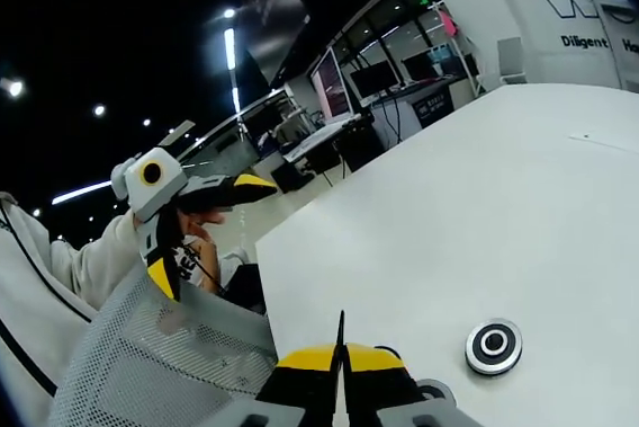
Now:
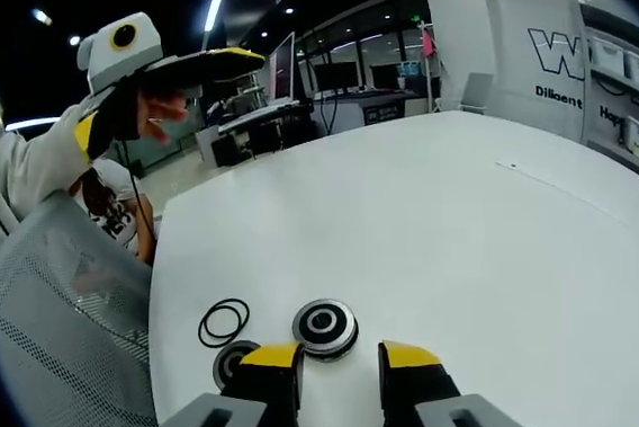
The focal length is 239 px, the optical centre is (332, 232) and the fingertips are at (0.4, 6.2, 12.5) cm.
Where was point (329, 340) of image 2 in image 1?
[499, 361]
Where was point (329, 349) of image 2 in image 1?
[501, 367]
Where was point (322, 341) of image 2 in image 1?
[494, 363]
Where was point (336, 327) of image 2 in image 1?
[507, 348]
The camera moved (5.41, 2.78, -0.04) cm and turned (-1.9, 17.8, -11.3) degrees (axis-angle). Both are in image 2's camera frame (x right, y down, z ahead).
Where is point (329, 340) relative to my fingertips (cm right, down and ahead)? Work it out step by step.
Same point in image 1: (499, 361)
Lens distortion: too large to triangulate
Estimated depth ≈ 13.4 cm
Right of the camera ≈ -0.2 cm
Down from the camera ≈ 6.5 cm
Offset = (right, down, depth) − fingertips = (-0.2, 6.5, 13.4) − (0.4, 6.2, 12.5) = (-0.6, 0.3, 0.9) cm
Between the fingers? maybe
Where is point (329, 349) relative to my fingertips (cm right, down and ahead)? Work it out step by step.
Same point in image 1: (501, 367)
Lens distortion: too large to triangulate
Estimated depth ≈ 13.0 cm
Right of the camera ≈ -0.2 cm
Down from the camera ≈ 6.9 cm
Offset = (right, down, depth) − fingertips = (-0.2, 6.9, 13.0) − (0.4, 6.2, 12.5) = (-0.6, 0.7, 0.5) cm
Between the fingers? yes
